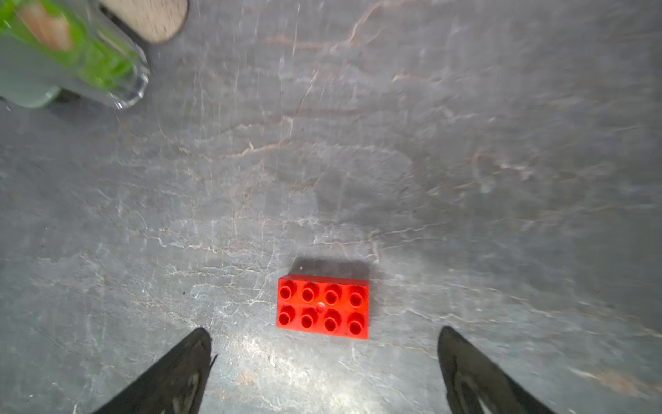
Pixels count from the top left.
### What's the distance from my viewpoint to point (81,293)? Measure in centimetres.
Roughly 22.9 cm from the viewpoint.

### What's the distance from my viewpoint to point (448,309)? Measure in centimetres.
Roughly 15.7 cm from the viewpoint.

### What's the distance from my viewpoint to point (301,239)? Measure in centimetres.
Roughly 18.5 cm from the viewpoint.

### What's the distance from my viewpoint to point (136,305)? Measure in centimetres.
Roughly 21.3 cm from the viewpoint.

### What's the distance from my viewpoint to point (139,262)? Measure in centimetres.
Roughly 21.7 cm from the viewpoint.

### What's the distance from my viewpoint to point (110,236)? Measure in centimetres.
Roughly 22.8 cm from the viewpoint.

